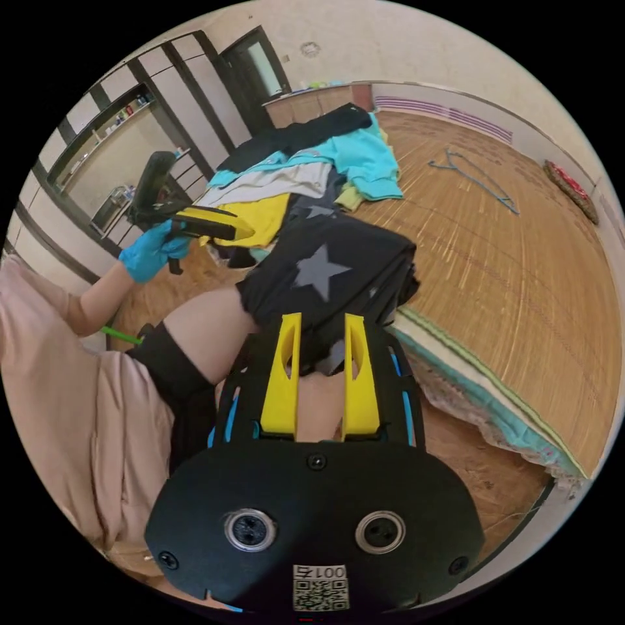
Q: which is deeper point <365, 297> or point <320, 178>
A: For point <365, 297> versus point <320, 178>, the deeper object is point <320, 178>.
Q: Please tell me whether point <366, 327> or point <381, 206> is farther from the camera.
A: Between point <366, 327> and point <381, 206>, the greater distance from the camera belongs to point <381, 206>.
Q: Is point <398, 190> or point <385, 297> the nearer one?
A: Of point <398, 190> and point <385, 297>, the one in front from the camera's view is point <385, 297>.
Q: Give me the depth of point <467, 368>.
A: Point <467, 368> sits 20.8 cm from the camera.
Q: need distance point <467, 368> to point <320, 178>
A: The direct distance between point <467, 368> and point <320, 178> works out to 53.0 cm.
